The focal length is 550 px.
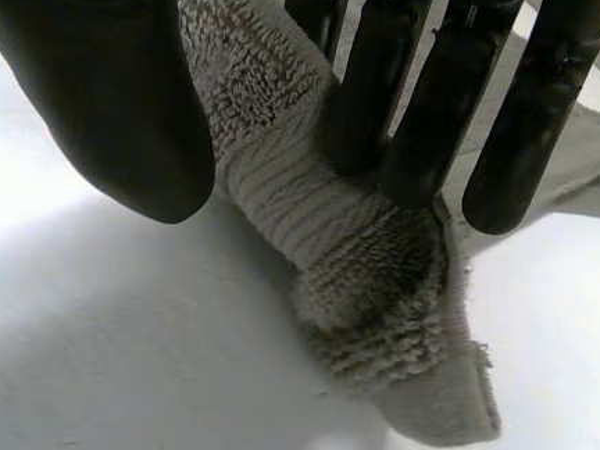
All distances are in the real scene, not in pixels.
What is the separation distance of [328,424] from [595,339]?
15.5 cm

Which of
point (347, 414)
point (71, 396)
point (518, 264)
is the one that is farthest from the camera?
point (518, 264)

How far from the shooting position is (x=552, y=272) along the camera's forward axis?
9.94 inches

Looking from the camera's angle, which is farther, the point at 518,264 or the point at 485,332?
the point at 518,264

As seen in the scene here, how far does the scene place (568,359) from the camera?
217 mm

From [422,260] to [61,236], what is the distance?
0.090 metres

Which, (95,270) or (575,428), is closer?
(95,270)

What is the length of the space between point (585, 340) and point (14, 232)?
0.221m

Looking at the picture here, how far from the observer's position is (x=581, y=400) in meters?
0.205

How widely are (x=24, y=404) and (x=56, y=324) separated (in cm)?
1.9

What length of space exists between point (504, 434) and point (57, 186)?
155 mm

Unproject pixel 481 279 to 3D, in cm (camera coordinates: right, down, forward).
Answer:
(7.4, 2.2, 22.1)

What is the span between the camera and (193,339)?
140mm

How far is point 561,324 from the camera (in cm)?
23.1

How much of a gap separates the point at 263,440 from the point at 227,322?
0.032 meters

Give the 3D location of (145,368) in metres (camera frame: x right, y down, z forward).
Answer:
(-0.036, 0.034, 0.129)

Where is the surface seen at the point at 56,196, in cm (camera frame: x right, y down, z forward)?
(-6.4, -0.7, 14.6)

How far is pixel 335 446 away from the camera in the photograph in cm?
14.1

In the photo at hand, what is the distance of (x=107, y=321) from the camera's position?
132 millimetres

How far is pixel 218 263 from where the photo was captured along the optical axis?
156 mm

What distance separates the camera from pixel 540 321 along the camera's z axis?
0.736 ft

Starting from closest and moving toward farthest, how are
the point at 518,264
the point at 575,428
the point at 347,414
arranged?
1. the point at 347,414
2. the point at 575,428
3. the point at 518,264

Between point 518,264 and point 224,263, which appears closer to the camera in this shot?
point 224,263
